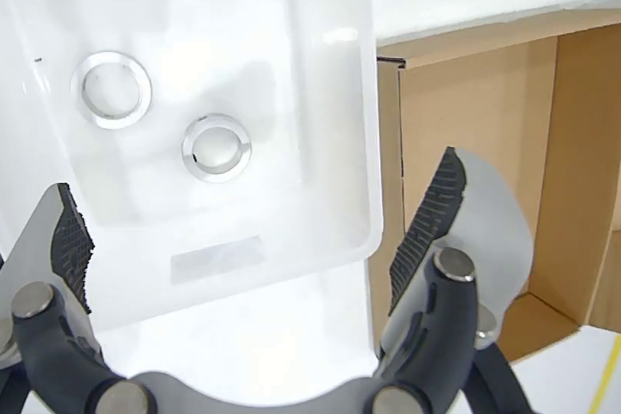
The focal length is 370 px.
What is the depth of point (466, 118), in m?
0.323
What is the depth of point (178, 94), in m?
0.259
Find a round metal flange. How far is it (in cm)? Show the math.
Position in the image: (87, 108)
Edges: (71, 90), (151, 90)
Size in pixels = 151 - 71 = 80 px
Actual size ≈ 5.0 cm
Depth = focal length * actual size / size in pixels = 370 * 5.0 / 80 = 23.1 cm
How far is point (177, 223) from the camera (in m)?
0.293
